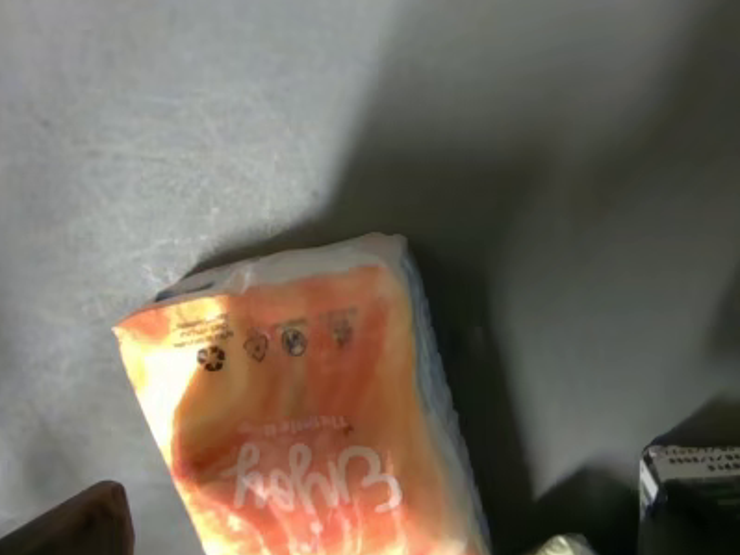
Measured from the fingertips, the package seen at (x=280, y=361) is 0.029 m away.
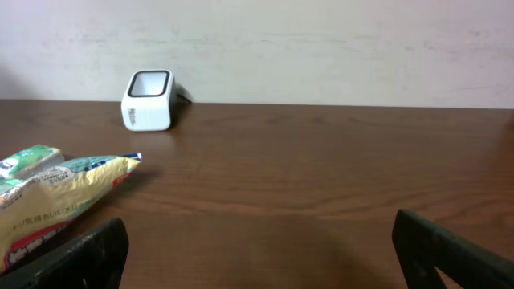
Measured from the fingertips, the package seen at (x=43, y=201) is 0.255 m away.
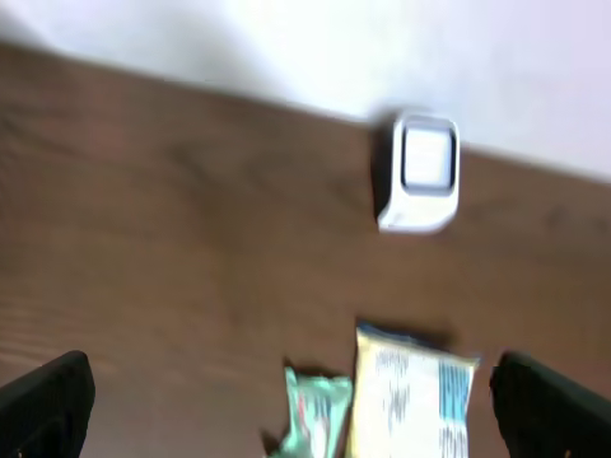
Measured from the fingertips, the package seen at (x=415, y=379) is 0.361 m away.
